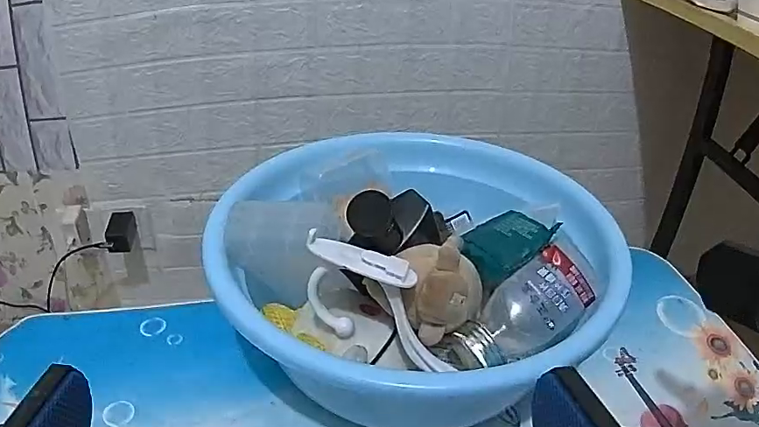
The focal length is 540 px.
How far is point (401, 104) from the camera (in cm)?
80.6
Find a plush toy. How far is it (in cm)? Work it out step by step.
Location: (444, 299)
Endpoints: (427, 244), (453, 329)
Span in pixels = √((453 - 427)² + (329 - 244)²) = 89 px
Actual span ≈ 4.5 cm
Distance from the camera = focal length · actual span / span in pixels = 540 · 4.5 / 89 = 27.3 cm
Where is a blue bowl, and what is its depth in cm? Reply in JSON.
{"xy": [488, 180], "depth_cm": 39.4}
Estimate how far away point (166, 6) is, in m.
0.70
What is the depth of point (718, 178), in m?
0.92
